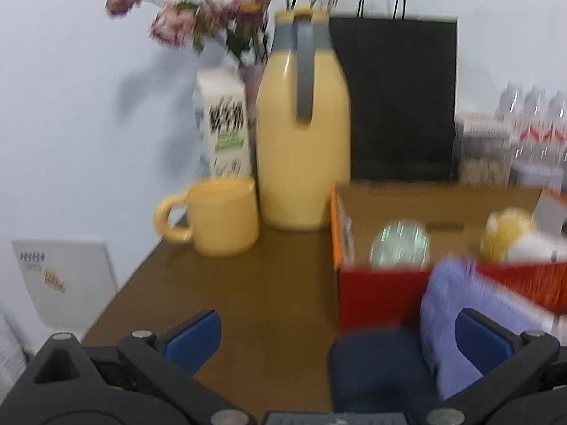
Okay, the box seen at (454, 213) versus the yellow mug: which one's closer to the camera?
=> It looks like the yellow mug is nearer.
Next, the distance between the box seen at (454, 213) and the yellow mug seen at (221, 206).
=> It's about 322 mm.
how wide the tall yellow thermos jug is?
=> Best guess: 130 mm.
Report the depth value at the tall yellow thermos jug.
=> Approximately 430 mm.
